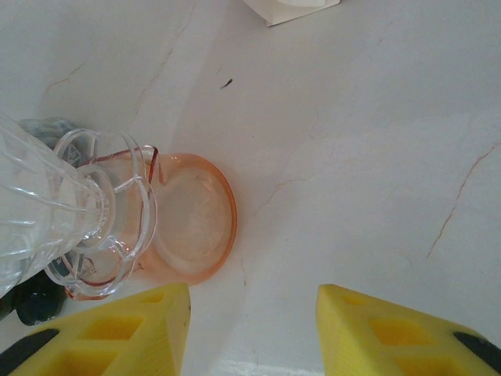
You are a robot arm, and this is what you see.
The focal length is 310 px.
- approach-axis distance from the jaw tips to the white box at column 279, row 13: 7.5 inches
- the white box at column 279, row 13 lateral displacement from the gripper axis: 0.7 inches to the right
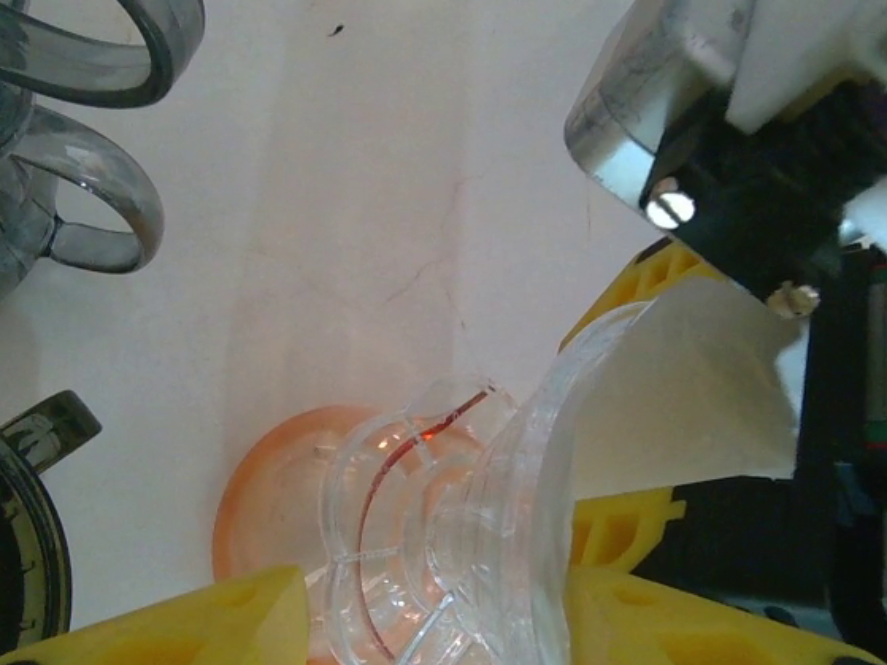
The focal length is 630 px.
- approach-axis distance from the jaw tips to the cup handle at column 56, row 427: 2.2 inches
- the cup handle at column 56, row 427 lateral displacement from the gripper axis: 3.5 inches to the left
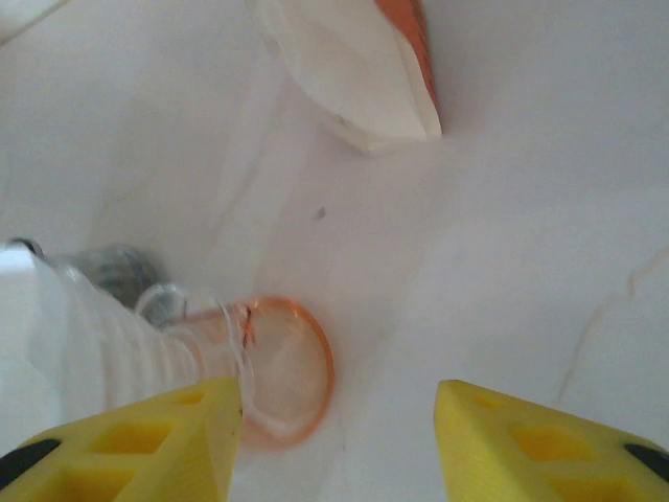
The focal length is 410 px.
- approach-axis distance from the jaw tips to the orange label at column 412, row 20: 8.2 inches
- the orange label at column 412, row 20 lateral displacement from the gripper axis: 1.7 inches to the right
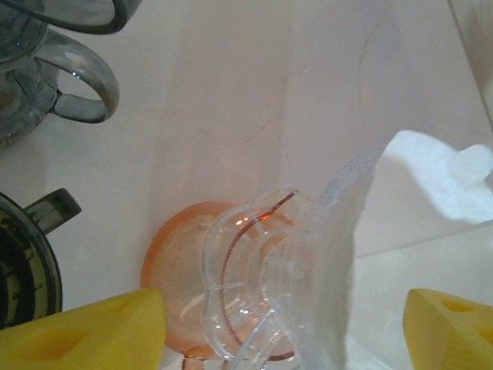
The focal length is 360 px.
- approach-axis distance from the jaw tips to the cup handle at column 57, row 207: 2.3 inches
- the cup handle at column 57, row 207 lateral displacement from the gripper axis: 3.8 inches to the left
